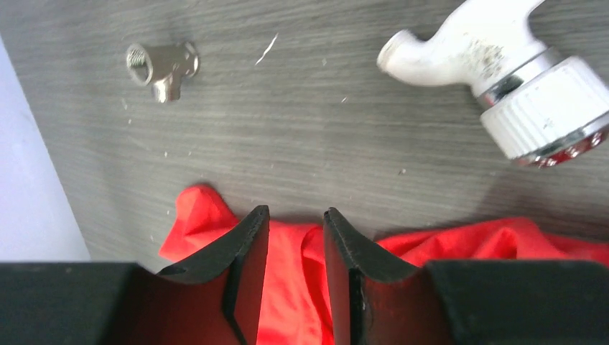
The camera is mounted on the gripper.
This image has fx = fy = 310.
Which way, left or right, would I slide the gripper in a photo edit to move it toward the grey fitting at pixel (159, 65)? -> left
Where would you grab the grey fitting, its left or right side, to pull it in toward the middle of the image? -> right
